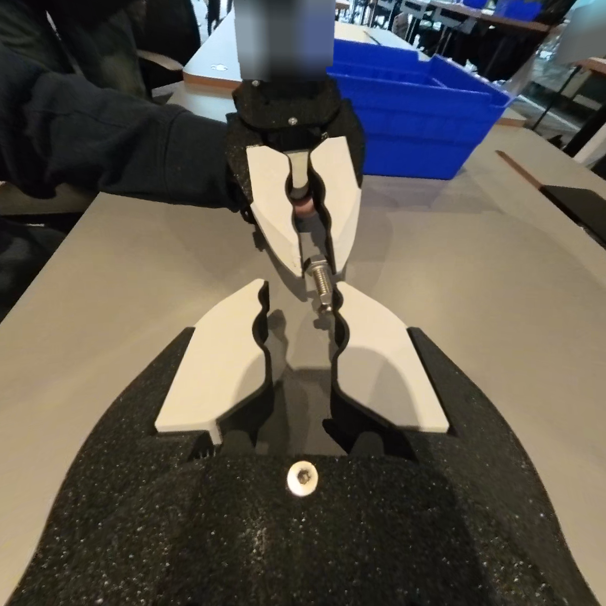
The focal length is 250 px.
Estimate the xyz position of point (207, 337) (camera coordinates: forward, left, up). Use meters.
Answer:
(0.088, 0.033, -0.012)

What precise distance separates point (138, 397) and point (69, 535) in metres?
0.03

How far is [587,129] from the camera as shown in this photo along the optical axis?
1.64m

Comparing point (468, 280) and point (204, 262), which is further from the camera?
point (468, 280)

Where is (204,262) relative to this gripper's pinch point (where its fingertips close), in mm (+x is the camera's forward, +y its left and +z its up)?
(75, 84, 24)

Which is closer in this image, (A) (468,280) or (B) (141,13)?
(A) (468,280)

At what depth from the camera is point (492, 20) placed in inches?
84.44

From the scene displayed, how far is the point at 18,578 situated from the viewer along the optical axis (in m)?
0.10

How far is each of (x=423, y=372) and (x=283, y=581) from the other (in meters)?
0.06

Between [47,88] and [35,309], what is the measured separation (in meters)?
0.19

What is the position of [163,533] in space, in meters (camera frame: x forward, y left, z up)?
(0.041, 0.023, -0.038)

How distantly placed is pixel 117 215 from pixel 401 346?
0.28 m

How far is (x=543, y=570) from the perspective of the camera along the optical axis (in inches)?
1.60

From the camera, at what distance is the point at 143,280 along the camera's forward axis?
0.20 metres

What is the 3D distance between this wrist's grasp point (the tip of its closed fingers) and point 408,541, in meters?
0.11

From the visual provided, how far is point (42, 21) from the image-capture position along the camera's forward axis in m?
0.52

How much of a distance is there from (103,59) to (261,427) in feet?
3.02

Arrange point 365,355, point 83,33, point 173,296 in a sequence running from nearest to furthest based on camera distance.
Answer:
point 365,355, point 173,296, point 83,33

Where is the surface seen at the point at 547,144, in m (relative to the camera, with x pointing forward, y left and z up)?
(0.538, -0.517, 0.335)

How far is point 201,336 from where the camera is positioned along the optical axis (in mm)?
89

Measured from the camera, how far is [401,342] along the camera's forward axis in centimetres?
8.6

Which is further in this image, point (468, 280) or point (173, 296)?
point (468, 280)

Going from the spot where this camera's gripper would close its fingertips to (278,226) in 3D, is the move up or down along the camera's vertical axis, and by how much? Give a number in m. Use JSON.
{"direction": "up", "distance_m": 0.037}

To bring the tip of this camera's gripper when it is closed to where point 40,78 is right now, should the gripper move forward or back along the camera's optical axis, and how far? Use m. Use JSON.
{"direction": "forward", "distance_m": 0.073}

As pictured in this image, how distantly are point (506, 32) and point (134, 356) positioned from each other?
145.82 inches

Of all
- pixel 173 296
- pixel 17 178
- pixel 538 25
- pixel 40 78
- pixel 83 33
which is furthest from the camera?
pixel 538 25

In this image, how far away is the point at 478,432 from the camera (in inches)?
2.36
